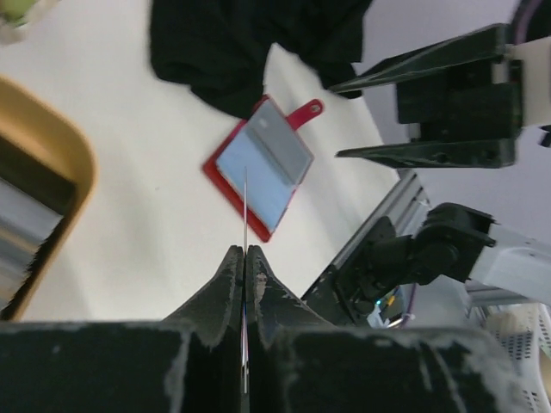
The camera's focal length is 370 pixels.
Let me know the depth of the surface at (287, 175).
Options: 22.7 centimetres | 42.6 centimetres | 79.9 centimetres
42.6 centimetres

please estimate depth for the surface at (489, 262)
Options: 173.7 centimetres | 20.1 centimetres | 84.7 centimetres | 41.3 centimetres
41.3 centimetres

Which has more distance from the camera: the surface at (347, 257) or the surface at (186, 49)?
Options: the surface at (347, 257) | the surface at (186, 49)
the surface at (347, 257)

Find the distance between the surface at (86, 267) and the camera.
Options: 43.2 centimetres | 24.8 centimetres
24.8 centimetres

